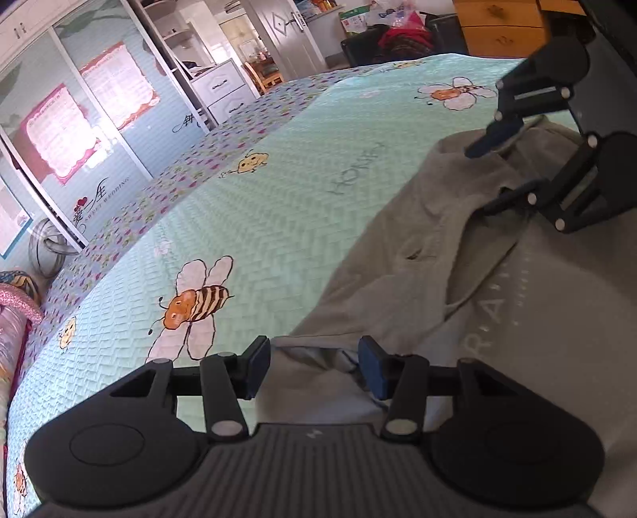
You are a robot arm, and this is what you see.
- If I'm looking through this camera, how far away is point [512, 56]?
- 81 cm
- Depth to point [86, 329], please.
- 46 cm
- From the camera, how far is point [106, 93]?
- 140 cm
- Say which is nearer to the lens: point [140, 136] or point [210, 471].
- point [210, 471]
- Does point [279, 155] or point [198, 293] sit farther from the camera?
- point [279, 155]
